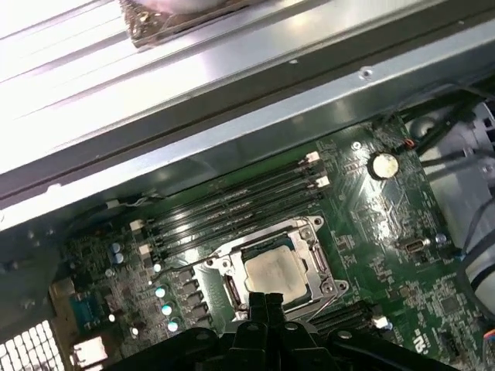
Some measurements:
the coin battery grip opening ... 2.3 cm
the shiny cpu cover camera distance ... 24.1 cm
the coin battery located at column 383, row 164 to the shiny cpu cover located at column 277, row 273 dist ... 12.1 cm
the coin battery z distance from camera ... 24.4 cm
